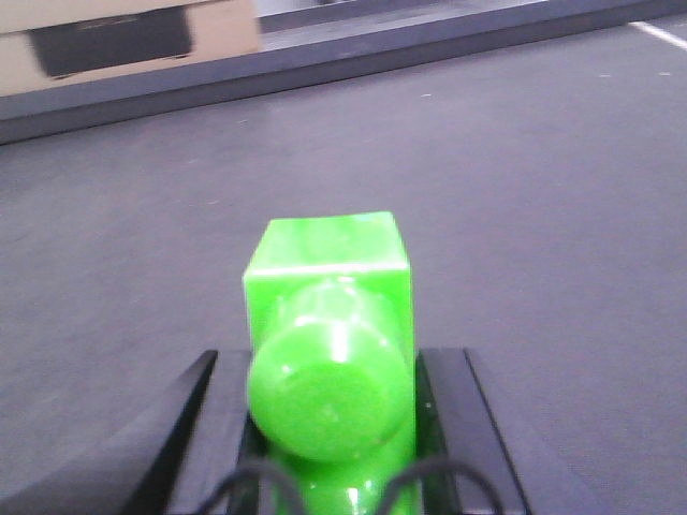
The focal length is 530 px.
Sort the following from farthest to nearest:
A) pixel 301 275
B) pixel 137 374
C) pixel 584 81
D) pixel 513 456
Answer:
pixel 584 81
pixel 137 374
pixel 301 275
pixel 513 456

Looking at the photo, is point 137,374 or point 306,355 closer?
point 306,355

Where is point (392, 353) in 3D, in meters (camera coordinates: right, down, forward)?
(0.011, 0.021, 0.095)

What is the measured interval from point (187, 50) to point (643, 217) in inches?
28.32

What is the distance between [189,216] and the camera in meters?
0.705

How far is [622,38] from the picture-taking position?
1.023 metres

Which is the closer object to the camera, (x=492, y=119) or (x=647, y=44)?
(x=492, y=119)

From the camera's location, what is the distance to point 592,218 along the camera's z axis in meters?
0.636

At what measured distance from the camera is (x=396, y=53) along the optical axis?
3.184 ft

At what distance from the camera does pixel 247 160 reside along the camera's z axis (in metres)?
0.798

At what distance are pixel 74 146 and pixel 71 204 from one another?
0.170 m

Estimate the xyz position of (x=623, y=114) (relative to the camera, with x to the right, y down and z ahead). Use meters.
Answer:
(0.446, -0.185, 0.811)

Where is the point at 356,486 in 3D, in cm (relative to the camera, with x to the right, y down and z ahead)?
(0.5, 4.6, 9.7)

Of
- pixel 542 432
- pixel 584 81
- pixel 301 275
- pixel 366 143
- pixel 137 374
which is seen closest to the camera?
pixel 301 275

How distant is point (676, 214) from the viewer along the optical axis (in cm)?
62.8

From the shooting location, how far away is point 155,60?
2.893 feet

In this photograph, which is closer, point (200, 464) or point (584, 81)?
point (200, 464)

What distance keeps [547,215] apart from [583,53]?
501mm

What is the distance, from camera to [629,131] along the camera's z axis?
2.542 feet

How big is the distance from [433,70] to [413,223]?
441 millimetres

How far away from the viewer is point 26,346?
55.5cm

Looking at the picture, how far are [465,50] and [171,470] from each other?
1034 millimetres

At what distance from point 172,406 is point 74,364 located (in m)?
0.499
